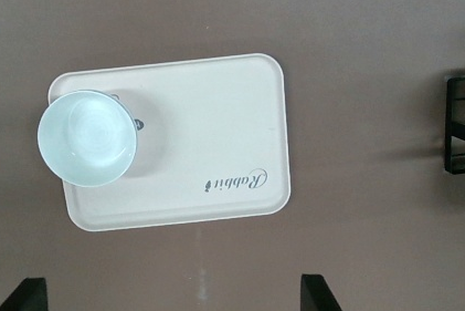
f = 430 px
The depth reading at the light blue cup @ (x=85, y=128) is 0.552m.
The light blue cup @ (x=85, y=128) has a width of 0.118m.
